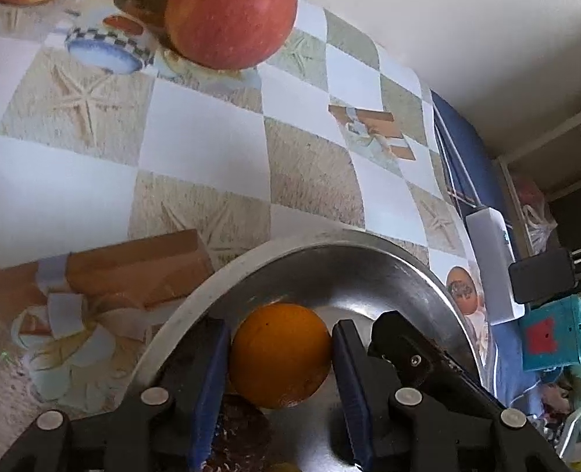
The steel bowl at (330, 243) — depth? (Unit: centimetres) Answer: Approximately 15.0 cm.
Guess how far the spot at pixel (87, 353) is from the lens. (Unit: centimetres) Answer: It's roughly 10.9 cm from the lens.
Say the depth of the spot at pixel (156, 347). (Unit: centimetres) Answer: Approximately 9.4 cm.
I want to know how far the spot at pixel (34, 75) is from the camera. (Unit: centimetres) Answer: Depth: 12.0 cm.
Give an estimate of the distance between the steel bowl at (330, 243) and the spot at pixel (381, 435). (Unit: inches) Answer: Straight line: 3.6 in.
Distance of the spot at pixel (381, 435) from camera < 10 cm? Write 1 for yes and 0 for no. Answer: 1
